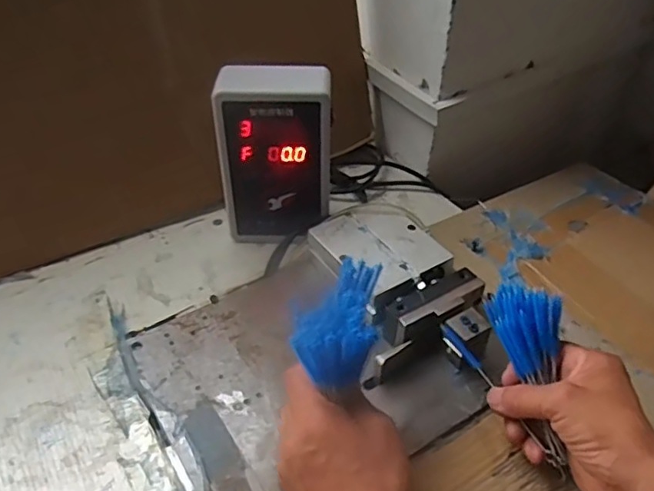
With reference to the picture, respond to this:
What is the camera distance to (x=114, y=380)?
0.504 m

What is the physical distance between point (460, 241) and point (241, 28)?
0.344 meters

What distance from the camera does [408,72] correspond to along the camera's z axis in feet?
2.300

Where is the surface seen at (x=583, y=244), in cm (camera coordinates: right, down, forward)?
(28.1, -0.1, 64.3)

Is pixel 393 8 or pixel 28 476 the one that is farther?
pixel 393 8

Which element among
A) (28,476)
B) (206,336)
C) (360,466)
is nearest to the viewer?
(360,466)

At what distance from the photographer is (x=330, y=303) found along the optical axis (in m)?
0.411

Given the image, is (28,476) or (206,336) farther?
(206,336)

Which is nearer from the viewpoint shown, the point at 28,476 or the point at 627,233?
the point at 28,476

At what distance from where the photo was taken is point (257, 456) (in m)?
0.442

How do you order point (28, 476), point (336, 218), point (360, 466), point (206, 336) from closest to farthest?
point (360, 466) < point (28, 476) < point (206, 336) < point (336, 218)

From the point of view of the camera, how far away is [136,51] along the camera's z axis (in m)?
0.609

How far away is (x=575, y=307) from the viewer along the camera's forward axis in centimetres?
57.2

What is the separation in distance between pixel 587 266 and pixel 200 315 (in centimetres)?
40.3

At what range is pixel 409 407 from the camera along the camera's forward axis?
0.476 metres

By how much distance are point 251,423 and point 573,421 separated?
237 millimetres

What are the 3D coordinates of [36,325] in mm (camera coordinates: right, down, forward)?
(-275, 76, 553)

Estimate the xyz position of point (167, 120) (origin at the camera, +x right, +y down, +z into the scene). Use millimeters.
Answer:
(-174, -137, 640)

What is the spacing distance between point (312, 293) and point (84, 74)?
1.077ft

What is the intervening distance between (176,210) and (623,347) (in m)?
0.483

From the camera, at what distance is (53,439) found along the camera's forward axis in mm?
464

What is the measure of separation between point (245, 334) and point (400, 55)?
386mm

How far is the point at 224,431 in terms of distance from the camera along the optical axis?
0.457 meters
